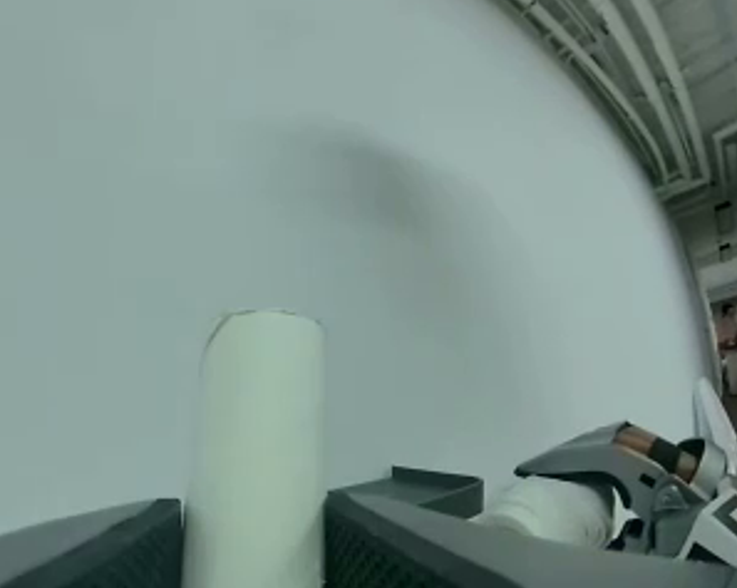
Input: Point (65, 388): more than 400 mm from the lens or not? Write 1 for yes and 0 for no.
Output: 0
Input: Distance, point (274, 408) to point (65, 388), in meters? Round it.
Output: ~0.16 m
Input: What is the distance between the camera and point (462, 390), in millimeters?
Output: ~391 mm
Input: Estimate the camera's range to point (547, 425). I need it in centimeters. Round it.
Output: ~50 cm
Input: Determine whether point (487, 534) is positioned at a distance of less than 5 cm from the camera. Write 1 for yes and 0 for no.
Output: 0
